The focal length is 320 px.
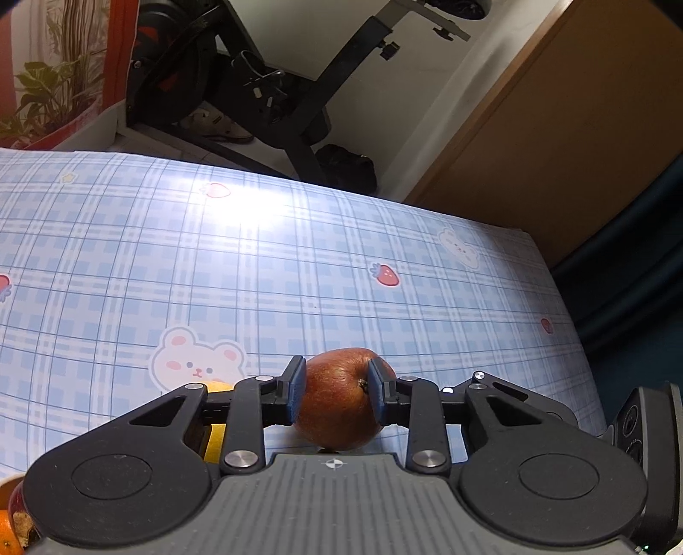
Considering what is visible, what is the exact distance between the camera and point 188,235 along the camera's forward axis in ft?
0.792

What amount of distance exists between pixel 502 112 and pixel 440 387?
39.3cm

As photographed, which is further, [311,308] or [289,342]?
[311,308]

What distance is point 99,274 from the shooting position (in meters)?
0.193

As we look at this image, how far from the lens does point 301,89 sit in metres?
0.715

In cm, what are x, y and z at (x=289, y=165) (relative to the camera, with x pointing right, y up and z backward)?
(-14.4, 40.1, -96.9)

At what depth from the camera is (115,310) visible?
18.7 cm

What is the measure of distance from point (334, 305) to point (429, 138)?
0.636 meters

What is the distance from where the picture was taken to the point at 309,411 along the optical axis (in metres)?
0.142

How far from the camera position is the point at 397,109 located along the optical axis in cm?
96.2

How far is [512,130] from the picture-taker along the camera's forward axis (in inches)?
15.00

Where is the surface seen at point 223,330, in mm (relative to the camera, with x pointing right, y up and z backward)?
(-78, -29, -215)

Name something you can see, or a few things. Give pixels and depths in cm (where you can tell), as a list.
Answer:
- loose lemon [214,431]
- red apple [337,405]: 13.8 cm

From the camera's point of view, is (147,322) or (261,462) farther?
(147,322)

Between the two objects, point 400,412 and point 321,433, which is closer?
point 400,412

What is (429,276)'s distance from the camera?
32.5 cm

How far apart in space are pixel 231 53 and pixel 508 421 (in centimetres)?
94.6

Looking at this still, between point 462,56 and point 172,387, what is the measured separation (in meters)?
1.089
